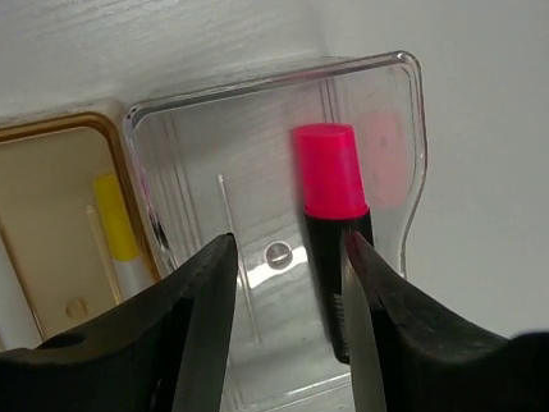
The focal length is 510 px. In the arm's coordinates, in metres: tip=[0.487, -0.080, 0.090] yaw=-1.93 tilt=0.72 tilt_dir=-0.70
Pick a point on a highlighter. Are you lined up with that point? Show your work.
Highlighter: at (335, 209)
Spot straight below the gripper: (253, 198)
Error right in the picture ≈ 0.029 m
Error up in the picture ≈ -0.002 m
Picture right, in the arm's axes = (cos(yaw), sin(yaw)) = (cos(-1.93), sin(-1.93)) = (-0.352, -0.936)
Picture up, in the arm's axes = (-sin(yaw), cos(yaw)) = (0.936, -0.352)
Move = error right × picture right + error up × picture up = 0.029 × (-0.352, -0.936) + (-0.002) × (0.936, -0.352) = (-0.012, -0.026) m
New position = tip + move = (0.487, -0.080) + (-0.012, -0.026) = (0.475, -0.106) m
Length of the move = √((-0.012)² + (-0.026)²) = 0.029 m
Lined up (within 0.02 m)? 0.029 ≥ 0.02, so no
